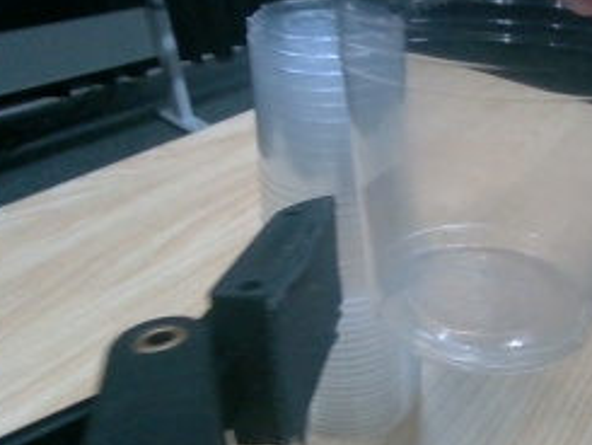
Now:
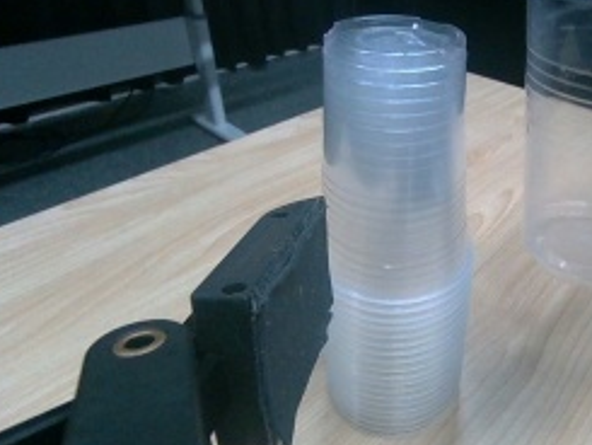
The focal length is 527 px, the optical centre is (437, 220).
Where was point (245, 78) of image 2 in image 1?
[211, 70]
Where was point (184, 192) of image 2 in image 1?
[136, 190]
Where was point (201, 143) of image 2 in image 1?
[164, 138]
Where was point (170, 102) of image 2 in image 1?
[134, 97]
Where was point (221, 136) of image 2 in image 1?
[187, 130]
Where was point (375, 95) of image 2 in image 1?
[307, 83]
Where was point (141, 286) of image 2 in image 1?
[87, 291]
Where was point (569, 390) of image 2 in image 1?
[532, 382]
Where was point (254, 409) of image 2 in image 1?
on the gripper
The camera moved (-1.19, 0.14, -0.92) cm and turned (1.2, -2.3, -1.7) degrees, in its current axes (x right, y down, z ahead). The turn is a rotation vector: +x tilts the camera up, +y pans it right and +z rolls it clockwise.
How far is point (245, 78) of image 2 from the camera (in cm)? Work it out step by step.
Same point in image 1: (211, 70)
Lens distortion: small
Without the rotation = (211, 70) rotated by (-1.2, 2.3, 1.7) degrees = (241, 78)
Parallax in x = 241 - 245 = -4 px, too small to triangulate
Depth by eye: about 230.5 cm
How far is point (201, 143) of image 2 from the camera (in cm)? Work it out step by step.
Same point in image 1: (164, 138)
Lens distortion: small
Without the rotation = (164, 138) rotated by (-1.2, 2.3, 1.7) degrees = (193, 143)
Parallax in x = 193 - 201 = -8 px, too small to triangulate
Depth by eye: about 176.8 cm
